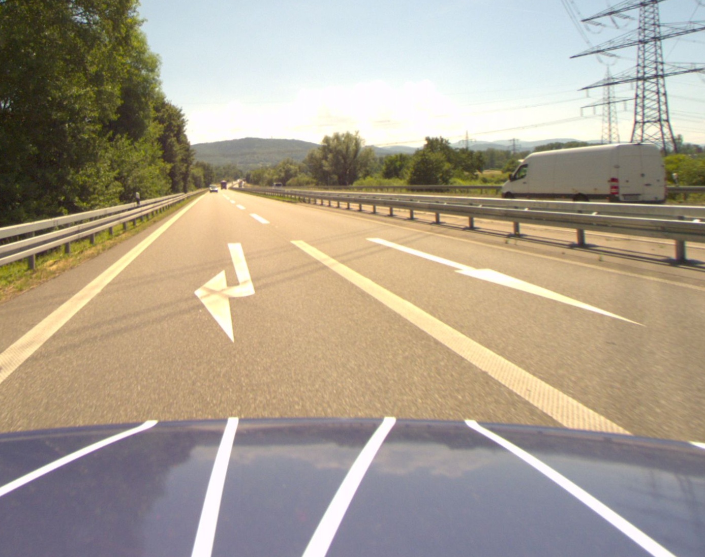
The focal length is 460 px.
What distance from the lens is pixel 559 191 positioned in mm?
21459

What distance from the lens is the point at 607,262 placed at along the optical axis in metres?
9.92

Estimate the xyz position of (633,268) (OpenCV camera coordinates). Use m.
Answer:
(4.51, -0.29, 9.43)

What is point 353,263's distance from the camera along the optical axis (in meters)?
9.56

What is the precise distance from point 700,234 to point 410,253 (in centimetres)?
450

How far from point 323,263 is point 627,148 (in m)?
13.9

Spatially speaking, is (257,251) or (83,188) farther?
(83,188)

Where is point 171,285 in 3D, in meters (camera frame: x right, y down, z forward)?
(-3.00, 0.19, 7.30)

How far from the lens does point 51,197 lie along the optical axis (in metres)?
14.4

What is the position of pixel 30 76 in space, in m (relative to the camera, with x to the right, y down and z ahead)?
(-10.40, -6.33, 12.17)

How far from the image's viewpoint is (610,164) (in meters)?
19.1

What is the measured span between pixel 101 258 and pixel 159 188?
72.7 ft

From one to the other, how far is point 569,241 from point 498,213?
6.12ft

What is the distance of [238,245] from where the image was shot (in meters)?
12.0

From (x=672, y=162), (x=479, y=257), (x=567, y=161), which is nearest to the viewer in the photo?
(x=479, y=257)

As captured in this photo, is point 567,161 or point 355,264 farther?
point 567,161

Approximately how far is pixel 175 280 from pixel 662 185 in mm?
16047

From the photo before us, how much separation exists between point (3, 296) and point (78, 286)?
1.14 meters

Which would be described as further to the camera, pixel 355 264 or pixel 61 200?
pixel 61 200

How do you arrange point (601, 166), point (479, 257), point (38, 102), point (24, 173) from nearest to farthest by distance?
1. point (479, 257)
2. point (38, 102)
3. point (24, 173)
4. point (601, 166)

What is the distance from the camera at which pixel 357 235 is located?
14.2 metres

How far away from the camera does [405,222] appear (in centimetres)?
1805

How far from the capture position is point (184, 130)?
65.1 metres
